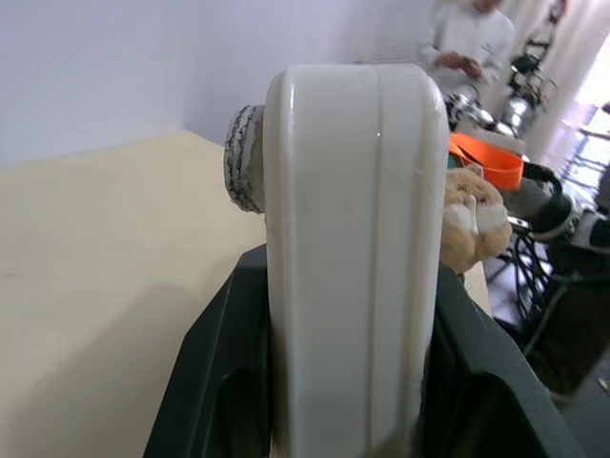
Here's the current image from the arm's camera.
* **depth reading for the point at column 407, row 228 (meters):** 0.06
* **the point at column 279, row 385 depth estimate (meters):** 0.06
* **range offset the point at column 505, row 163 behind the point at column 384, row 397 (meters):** 0.25
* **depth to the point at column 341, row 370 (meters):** 0.06
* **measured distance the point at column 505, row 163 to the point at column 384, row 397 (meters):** 0.30
